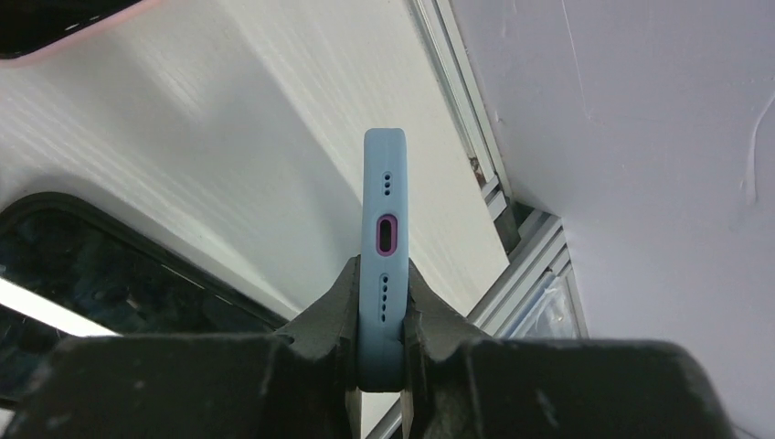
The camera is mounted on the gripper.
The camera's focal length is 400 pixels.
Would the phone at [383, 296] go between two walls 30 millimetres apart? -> Yes.
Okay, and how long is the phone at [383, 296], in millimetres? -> 69 millimetres.
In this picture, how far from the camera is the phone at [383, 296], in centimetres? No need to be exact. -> 10 centimetres.
